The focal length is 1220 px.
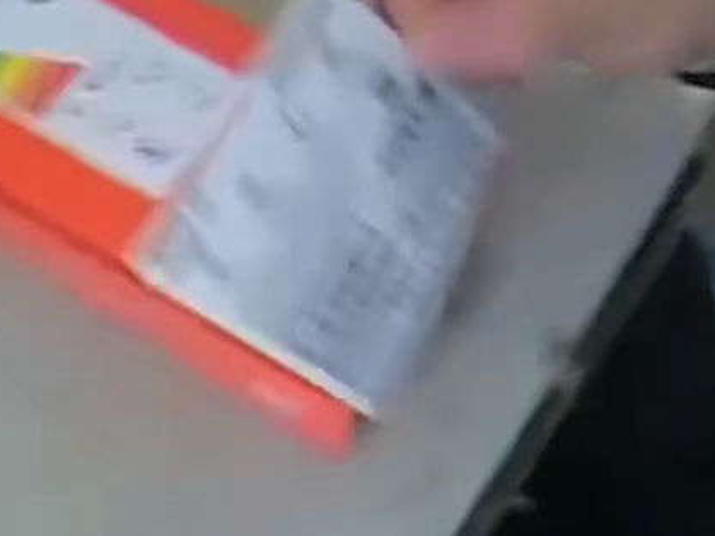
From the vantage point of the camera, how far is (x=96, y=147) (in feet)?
1.20

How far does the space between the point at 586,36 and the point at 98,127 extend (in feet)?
0.50

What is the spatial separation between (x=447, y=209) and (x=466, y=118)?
0.074 ft

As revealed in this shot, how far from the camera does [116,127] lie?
1.205 feet

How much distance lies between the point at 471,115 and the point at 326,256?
0.05 m

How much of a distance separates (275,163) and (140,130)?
112 millimetres

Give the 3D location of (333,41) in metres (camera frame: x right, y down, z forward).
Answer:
(-0.005, -0.050, 0.268)

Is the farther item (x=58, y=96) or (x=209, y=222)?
(x=58, y=96)

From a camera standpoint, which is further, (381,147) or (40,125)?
(40,125)

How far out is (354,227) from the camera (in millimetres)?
278

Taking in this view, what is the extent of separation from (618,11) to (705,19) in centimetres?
3.1

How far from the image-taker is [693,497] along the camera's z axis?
1.643 feet

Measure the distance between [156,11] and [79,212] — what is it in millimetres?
69

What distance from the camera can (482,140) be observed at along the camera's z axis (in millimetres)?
301

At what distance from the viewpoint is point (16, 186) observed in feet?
1.19

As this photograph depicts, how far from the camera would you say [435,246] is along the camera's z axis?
293 millimetres

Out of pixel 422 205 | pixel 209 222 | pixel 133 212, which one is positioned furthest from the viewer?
pixel 133 212

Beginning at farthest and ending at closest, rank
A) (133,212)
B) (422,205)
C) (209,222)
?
(133,212), (422,205), (209,222)

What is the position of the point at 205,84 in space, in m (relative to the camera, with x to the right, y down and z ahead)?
(-0.046, -0.056, 0.369)

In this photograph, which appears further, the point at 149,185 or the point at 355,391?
the point at 149,185

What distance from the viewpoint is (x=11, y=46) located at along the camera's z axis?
37.4cm

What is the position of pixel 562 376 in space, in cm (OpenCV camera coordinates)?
(6.7, 3.5, 40.6)

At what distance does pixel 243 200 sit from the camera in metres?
0.26
